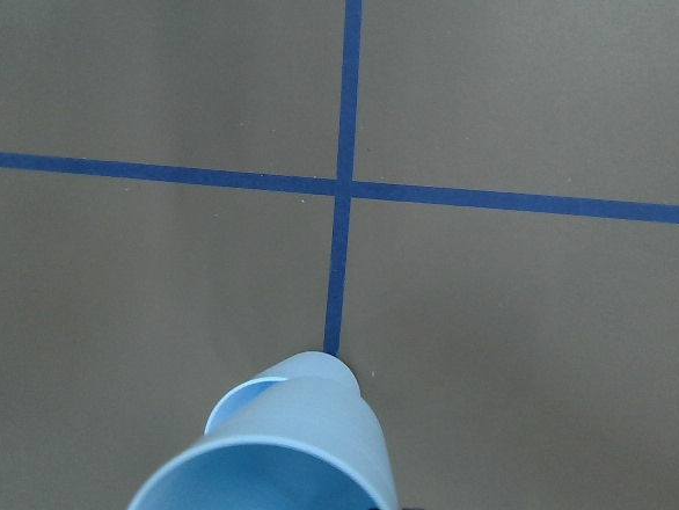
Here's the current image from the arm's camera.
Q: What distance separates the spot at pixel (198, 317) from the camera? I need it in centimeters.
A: About 34.4 cm
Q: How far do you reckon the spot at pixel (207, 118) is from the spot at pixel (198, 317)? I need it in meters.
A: About 0.125 m
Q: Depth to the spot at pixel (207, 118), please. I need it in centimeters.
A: About 33.1 cm
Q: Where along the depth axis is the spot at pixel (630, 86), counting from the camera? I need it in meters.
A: About 0.288 m
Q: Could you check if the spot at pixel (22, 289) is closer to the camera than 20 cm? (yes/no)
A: No
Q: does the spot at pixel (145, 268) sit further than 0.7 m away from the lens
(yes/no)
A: No
